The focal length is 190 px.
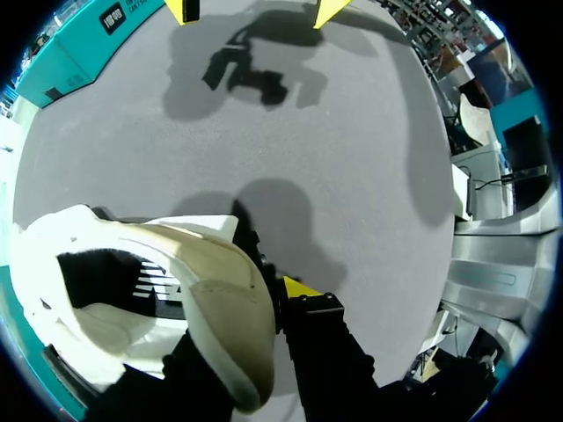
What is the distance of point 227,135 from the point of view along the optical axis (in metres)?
0.16

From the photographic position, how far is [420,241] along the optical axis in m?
0.18

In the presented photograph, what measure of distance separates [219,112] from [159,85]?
0.10 m

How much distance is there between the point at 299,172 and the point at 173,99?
15.5 cm

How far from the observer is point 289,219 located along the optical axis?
6.32 inches

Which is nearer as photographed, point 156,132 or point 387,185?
point 156,132

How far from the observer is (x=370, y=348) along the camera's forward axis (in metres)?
0.17

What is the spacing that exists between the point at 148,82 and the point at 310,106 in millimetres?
200

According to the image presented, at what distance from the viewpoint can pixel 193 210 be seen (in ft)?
0.49

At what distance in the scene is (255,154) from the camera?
0.524 ft

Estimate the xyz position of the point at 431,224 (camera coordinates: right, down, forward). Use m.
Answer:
(0.212, 0.019, 0.186)

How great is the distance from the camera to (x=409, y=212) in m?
0.18

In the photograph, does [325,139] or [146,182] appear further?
[325,139]

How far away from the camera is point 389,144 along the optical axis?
0.596 ft

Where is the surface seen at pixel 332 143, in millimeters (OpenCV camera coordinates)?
(58, -66, 171)

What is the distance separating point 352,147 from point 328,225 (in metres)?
0.09

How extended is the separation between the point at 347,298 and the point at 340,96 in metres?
0.22

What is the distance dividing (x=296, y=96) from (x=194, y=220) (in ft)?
0.52

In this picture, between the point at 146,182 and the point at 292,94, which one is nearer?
the point at 146,182

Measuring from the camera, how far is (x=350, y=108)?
17.7 cm

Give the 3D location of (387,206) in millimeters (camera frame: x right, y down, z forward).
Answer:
(122, -5, 176)
